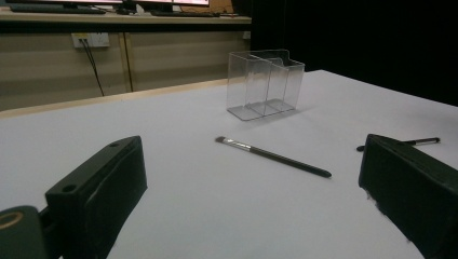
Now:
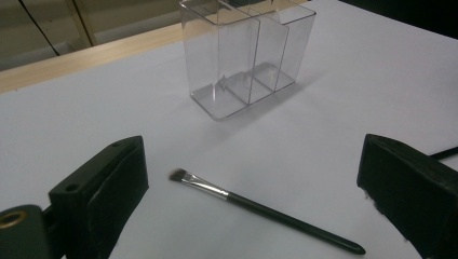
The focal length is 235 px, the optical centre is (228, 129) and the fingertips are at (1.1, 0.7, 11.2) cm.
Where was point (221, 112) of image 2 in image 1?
[247, 117]
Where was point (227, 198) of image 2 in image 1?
[249, 149]
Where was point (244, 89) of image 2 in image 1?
[261, 109]
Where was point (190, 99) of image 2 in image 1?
[226, 111]
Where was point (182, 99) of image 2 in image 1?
[219, 111]
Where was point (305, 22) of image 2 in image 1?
[298, 67]
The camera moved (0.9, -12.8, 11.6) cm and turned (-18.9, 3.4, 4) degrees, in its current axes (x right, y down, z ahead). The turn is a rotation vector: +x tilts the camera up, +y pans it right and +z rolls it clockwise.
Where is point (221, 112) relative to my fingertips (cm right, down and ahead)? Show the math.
In image 1: (247, 117)
Lens distortion: small
With the camera's turn undone = (247, 117) rotated by (18.9, -3.4, -4) degrees = (230, 34)
Disparity in y = 34 − 112 = -78 px
Pixels from centre = 34 − 129 = -95 px
Depth = (focal length × move down − pixels from centre × move ahead) / disparity = (235 × (-12.8) − (-95) × 11.6) / (-78) = (-3008 − (-1102)) / (-78) = -1906 / (-78) = 24.4 cm
Right of the camera = (x − centre x) × depth / focal length = (221 − 228) × 24.4 / 235 = -0.7 cm
Down from the camera = (y − centre y) × depth / focal length = (112 − 129) × 24.4 / 235 = -1.8 cm
From the fingertips = (right, down, depth) − fingertips = (-0.7, -1.8, 24.4) − (1.1, 0.7, 11.2) = (-1.8, -2.5, 13.2) cm
Between the fingers? no
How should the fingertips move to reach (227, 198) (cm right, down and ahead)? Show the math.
In image 1: (249, 149)
Lens distortion: small
With the camera's turn undone = (249, 149) rotated by (18.9, -3.4, -4) degrees = (234, 69)
Disparity in y = 69 − 198 = -129 px
Pixels from centre = 69 − 129 = -60 px
Depth = (focal length × move down − pixels from centre × move ahead) / disparity = (235 × (-12.8) − (-60) × 11.6) / (-129) = (-3008 − (-696)) / (-129) = -2312 / (-129) = 17.9 cm
Right of the camera = (x − centre x) × depth / focal length = (227 − 228) × 17.9 / 235 = -0.1 cm
Down from the camera = (y − centre y) × depth / focal length = (198 − 129) × 17.9 / 235 = 5.3 cm
From the fingertips = (right, down, depth) − fingertips = (-0.1, 5.3, 17.9) − (1.1, 0.7, 11.2) = (-1.2, 4.6, 6.7) cm
Between the fingers? no
